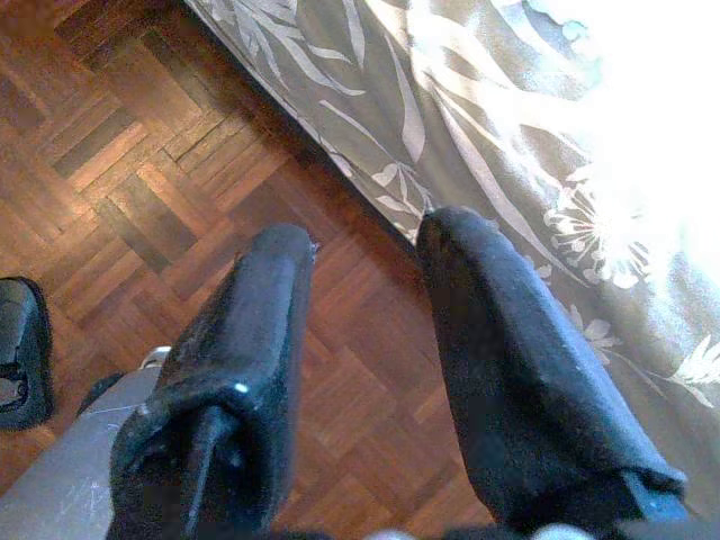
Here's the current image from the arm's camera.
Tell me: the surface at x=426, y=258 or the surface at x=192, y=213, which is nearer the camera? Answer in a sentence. Out of the surface at x=426, y=258 and the surface at x=192, y=213, closest to the camera is the surface at x=426, y=258.
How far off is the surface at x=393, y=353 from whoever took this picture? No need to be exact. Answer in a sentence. The estimated depth of the surface at x=393, y=353 from the camera is 726 mm.
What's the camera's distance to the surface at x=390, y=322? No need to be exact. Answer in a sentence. The distance from the camera to the surface at x=390, y=322 comes out to 718 mm.
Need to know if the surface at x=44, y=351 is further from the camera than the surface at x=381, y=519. No.
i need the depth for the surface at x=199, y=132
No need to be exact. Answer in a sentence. Relative to the camera, the surface at x=199, y=132 sits at a depth of 660 mm.
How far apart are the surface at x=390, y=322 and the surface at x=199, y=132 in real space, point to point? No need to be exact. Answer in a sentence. The estimated distance from the surface at x=199, y=132 to the surface at x=390, y=322 is 409 mm.
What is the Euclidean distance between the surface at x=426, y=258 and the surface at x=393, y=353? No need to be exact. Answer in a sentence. The direct distance between the surface at x=426, y=258 and the surface at x=393, y=353 works out to 641 mm.
